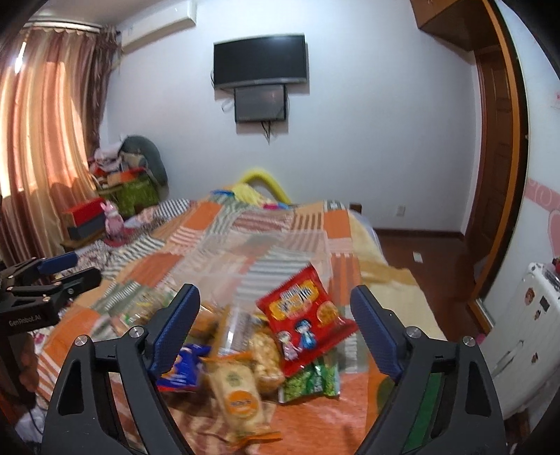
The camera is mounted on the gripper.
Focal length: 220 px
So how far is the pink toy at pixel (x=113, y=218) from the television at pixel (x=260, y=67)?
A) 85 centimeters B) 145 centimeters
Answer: B
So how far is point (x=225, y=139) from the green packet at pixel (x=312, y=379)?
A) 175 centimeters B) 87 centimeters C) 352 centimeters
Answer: A
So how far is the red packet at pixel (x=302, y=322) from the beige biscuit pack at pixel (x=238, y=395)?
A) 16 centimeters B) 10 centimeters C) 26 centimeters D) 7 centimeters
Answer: B
